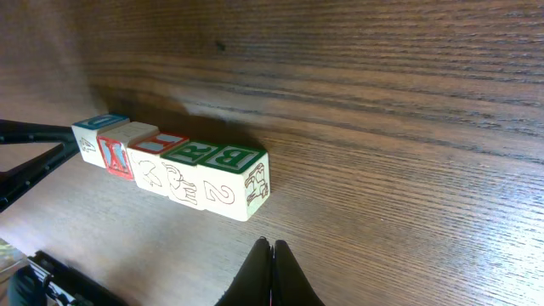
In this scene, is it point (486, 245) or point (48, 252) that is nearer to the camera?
point (486, 245)

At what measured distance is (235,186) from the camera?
14.2cm

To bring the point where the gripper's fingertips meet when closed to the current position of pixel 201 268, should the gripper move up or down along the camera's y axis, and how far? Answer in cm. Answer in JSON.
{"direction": "down", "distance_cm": 7.3}

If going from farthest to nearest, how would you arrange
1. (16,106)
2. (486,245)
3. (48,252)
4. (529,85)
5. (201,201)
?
(48,252)
(16,106)
(201,201)
(486,245)
(529,85)

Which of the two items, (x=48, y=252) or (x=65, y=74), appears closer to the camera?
(x=65, y=74)

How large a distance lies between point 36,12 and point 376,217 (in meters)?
0.292

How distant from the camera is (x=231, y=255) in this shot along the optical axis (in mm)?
222

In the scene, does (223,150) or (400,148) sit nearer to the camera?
(400,148)

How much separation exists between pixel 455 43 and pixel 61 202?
17.59 inches

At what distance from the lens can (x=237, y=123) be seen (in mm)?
164

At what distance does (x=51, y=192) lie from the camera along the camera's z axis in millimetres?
368

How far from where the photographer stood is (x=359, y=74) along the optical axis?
119mm

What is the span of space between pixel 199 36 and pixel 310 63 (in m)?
0.067

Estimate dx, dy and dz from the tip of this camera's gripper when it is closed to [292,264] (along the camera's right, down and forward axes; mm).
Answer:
(6, -5, -22)

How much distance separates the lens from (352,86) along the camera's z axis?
0.123 m

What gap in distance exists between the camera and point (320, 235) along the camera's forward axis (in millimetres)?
167

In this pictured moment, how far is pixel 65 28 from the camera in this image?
0.208m

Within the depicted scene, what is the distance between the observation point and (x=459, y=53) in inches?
3.92

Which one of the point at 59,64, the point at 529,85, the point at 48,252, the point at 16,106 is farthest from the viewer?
the point at 48,252

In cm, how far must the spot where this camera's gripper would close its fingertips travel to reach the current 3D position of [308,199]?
7.0

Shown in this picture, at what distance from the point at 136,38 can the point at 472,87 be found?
0.184m

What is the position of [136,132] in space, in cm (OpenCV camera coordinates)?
(-9.3, -1.4, 19.1)

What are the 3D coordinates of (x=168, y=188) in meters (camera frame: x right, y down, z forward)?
(-0.062, 0.022, 0.170)

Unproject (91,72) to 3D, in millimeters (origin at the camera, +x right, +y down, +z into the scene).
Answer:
(-140, -62, 215)

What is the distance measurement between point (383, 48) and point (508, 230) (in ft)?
0.305

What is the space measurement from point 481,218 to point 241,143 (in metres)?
0.124

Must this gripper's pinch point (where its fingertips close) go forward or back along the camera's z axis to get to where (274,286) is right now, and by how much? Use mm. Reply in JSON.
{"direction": "back", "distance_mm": 24}
